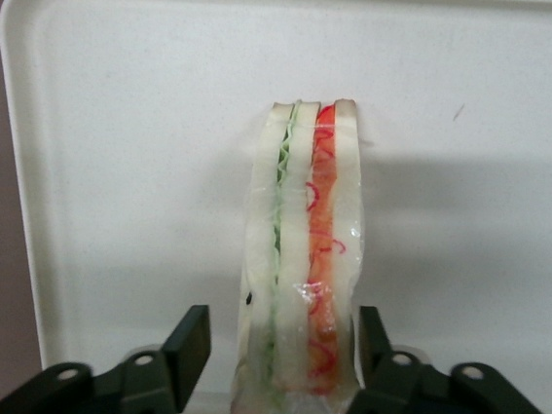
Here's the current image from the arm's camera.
The lateral correction needed for the tray near (507, 156) is to the right.
Along the tool axis, the tray near (507, 156) sits beyond the tool tip by 6.0 cm.
The arm's lateral step to align the jaws with the sandwich near (297, 253) is 0.6 cm right.
In image space, the end effector points at the sandwich near (297, 253) after moving up.
In the eye-in-hand camera, the up/down gap between the gripper's aim and the tray near (507, 156) is 6.8 cm up.
